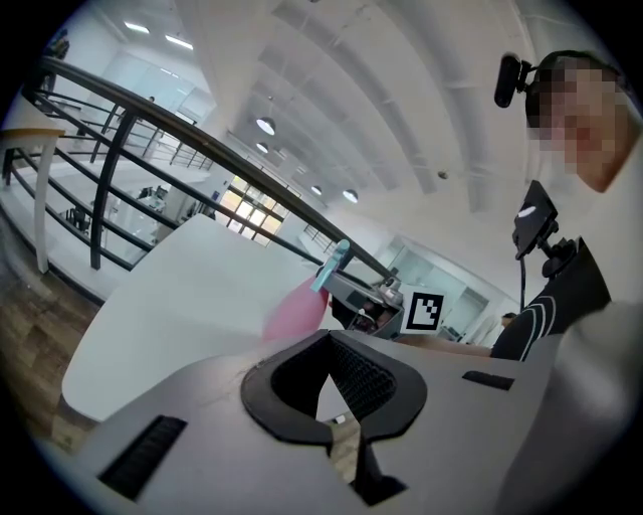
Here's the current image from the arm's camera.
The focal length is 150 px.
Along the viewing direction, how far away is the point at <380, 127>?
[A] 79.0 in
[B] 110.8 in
B
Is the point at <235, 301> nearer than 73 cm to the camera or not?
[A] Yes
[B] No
A
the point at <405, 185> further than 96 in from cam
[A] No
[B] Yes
B
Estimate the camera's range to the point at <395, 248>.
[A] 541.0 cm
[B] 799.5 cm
A
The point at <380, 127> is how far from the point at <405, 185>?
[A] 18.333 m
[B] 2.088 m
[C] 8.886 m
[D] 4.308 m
B
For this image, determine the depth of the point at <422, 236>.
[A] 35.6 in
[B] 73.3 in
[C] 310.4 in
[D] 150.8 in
D
